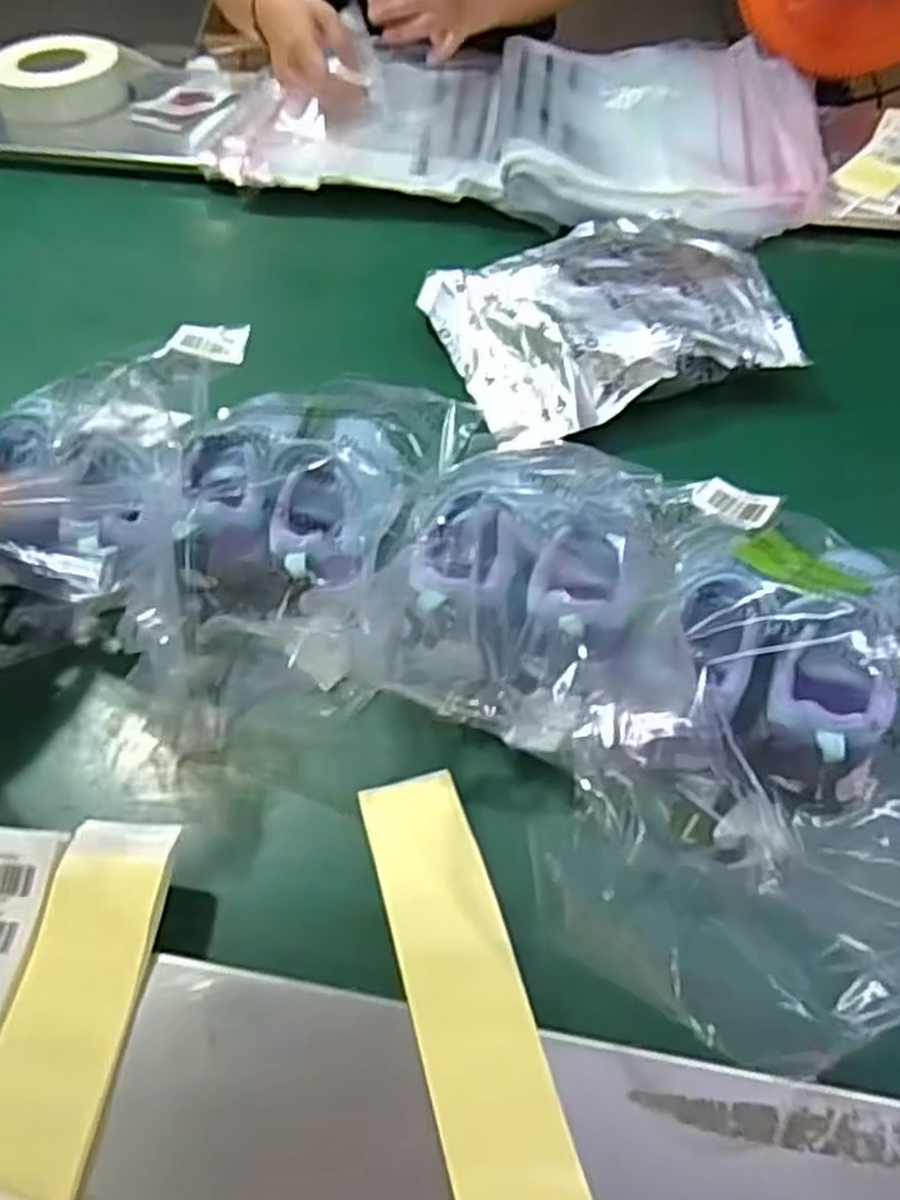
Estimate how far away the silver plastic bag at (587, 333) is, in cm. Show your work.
Edges: (454, 368), (765, 274)
Real size ≈ 26.6 cm
Size in the image = sqrt((765 - 454)^2 + (368 - 274)^2) = 325 px
Focal length ≈ 870 px
Depth = focal length * real size / size in the image = 870 * 26.6 / 325 = 71.2 cm
